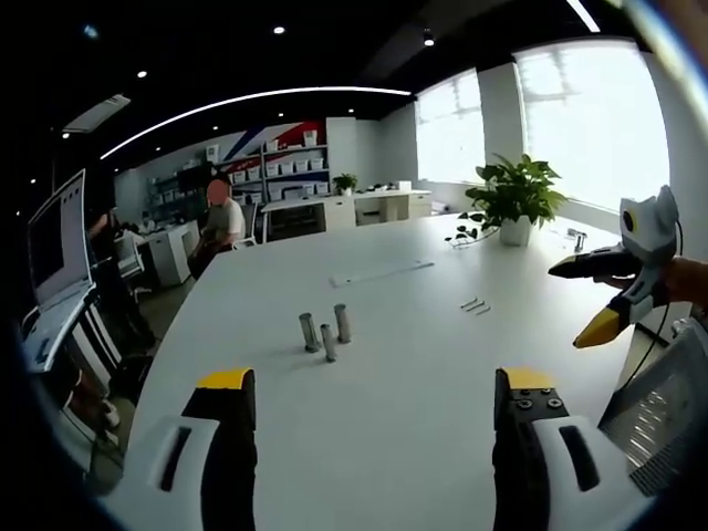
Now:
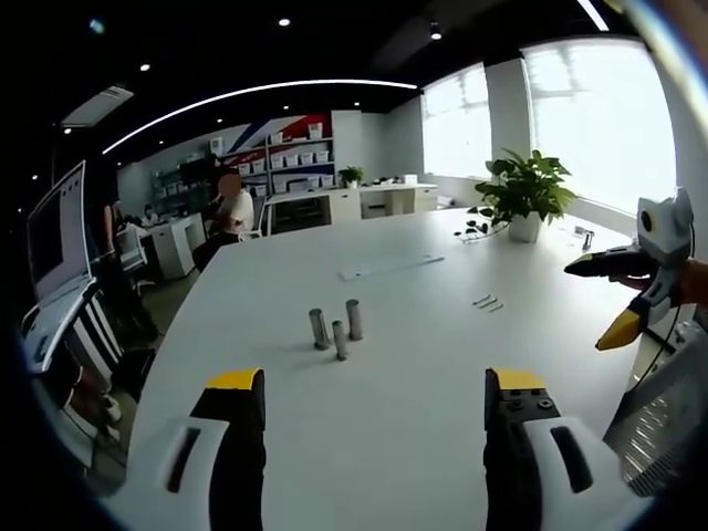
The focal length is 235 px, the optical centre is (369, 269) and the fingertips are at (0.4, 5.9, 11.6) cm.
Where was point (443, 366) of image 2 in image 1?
[431, 368]
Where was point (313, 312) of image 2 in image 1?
[303, 316]
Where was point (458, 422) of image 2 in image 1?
[452, 423]
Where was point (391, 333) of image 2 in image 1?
[379, 336]
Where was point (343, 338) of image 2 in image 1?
[332, 341]
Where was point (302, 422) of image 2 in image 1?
[293, 421]
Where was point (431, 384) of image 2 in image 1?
[419, 385]
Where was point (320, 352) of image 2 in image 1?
[310, 354]
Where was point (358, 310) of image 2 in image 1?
[346, 314]
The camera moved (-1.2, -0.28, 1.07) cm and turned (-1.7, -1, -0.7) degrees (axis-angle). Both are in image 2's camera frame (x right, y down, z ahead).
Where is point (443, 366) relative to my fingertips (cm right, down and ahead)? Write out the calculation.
Same point in image 1: (431, 368)
Lens distortion: too large to triangulate
Depth by eye ~ 29.3 cm
Right of the camera ~ 10.2 cm
Down from the camera ~ 13.4 cm
Offset = (right, down, depth) - fingertips = (10.2, 13.4, 29.3) - (0.4, 5.9, 11.6) = (9.8, 7.5, 17.7) cm
Is that point where the fingertips would close? no
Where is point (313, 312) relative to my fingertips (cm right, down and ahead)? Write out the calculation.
Same point in image 1: (303, 316)
Lens distortion: small
Without the rotation = (303, 316) rotated by (1.7, 1, 0.7) degrees = (307, 308)
Disparity in x = 307 - 313 = -6 px, too small to triangulate
Depth by eye ~ 32.4 cm
Right of the camera ~ -7.9 cm
Down from the camera ~ 6.1 cm
Offset = (right, down, depth) - fingertips = (-7.9, 6.1, 32.4) - (0.4, 5.9, 11.6) = (-8.3, 0.2, 20.8) cm
Is that point where the fingertips would close? no
